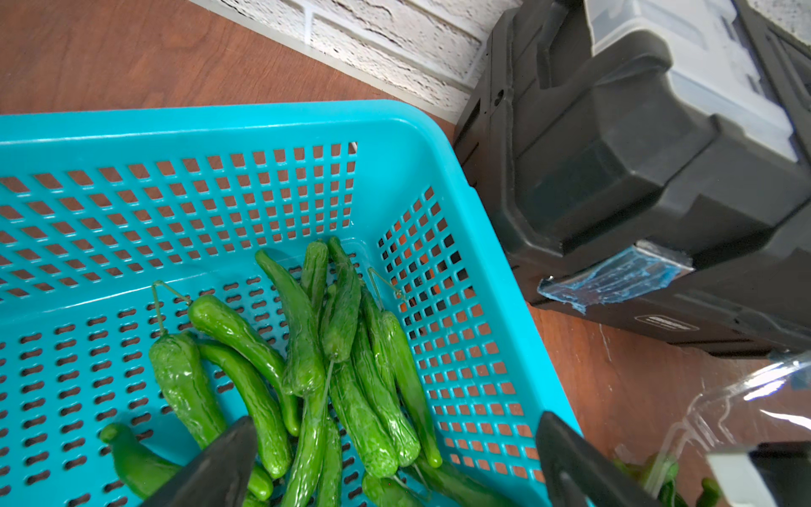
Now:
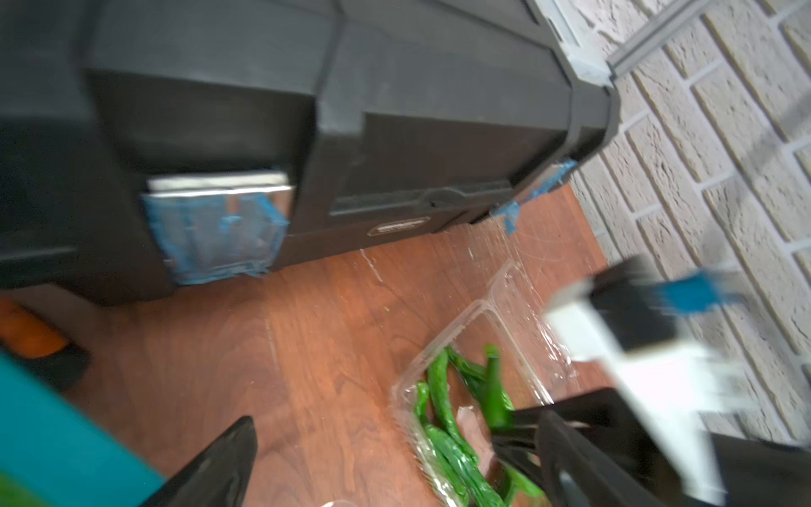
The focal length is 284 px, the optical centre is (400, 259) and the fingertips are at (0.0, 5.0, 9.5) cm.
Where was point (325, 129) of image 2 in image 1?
[765, 248]
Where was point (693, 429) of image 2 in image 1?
out of view
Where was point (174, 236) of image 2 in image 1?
[607, 269]
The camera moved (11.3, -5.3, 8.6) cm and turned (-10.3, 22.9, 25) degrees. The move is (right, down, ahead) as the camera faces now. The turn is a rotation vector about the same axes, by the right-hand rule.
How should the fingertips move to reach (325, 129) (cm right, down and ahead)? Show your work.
In image 1: (765, 248)
Lens distortion: small
Corrected for the turn = (765, 248) rotated by (10.3, -22.9, -25) degrees = (537, 112)
Shift in x = 537 − 325 = 212 px
Pixels from centre = 537 − 400 = 137 px
Depth = (focal length × move right − pixels from centre × move ahead) ÷ shift = (284 × 11.3 − 137 × 8.6) ÷ 212 = (3209.2 − 1178.2) ÷ 212 = 2031 ÷ 212 = 9.6 cm
Right of the camera ≈ -2.5 cm
Down from the camera ≈ -4.1 cm
From the fingertips = (right, down, depth) − fingertips = (-2.5, -4.1, 9.6) − (0.0, 5.0, 9.5) = (-2.5, -9.1, 0.1) cm
Would closing now pinch that exact spot? no
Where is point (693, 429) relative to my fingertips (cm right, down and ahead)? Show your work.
In image 1: out of view, so can't triangulate
Estimated depth ≈ 13.2 cm
Right of the camera ≈ 13.7 cm
Down from the camera ≈ 7.4 cm
From the fingertips = (right, down, depth) − fingertips = (13.7, 7.4, 13.2) − (0.0, 5.0, 9.5) = (13.7, 2.4, 3.7) cm
Would closing now pinch that exact spot? no
